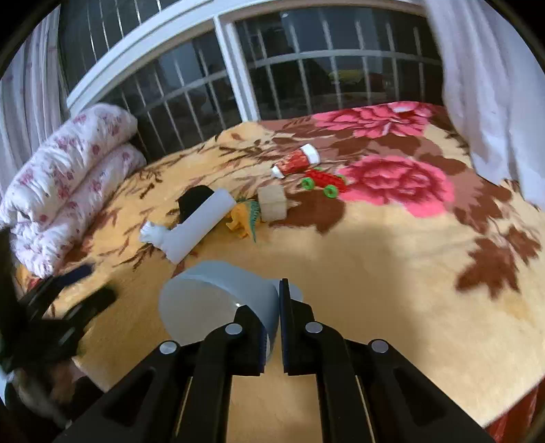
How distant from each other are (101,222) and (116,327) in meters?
0.397

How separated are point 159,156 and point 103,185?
43.6cm

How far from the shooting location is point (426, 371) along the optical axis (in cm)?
8.6

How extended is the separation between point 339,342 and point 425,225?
0.749ft

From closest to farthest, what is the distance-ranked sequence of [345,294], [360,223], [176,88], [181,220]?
1. [345,294]
2. [360,223]
3. [181,220]
4. [176,88]

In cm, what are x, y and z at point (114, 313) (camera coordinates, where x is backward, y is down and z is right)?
(-18.9, 11.0, -19.8)

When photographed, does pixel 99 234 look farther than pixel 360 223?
Yes

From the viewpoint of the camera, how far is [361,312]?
147 millimetres

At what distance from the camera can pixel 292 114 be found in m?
0.694

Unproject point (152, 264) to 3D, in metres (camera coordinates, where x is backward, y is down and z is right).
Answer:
(-0.262, 0.058, -0.171)

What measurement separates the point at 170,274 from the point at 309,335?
0.216m

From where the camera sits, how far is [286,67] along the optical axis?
1.883 feet

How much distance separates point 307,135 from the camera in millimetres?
491

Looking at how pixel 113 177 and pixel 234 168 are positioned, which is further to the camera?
pixel 113 177

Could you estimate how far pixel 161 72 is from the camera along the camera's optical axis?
0.595 meters

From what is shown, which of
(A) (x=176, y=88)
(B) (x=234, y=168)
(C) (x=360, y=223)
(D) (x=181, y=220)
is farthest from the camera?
(A) (x=176, y=88)

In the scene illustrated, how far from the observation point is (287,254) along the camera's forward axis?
0.769ft

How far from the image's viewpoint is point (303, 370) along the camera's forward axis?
61mm

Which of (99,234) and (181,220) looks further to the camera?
(99,234)

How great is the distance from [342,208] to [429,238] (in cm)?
12.3

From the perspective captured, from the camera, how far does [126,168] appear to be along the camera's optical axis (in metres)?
0.583

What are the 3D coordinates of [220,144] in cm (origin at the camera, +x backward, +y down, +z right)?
(-57.3, -22.6, -15.0)

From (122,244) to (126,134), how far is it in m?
0.501
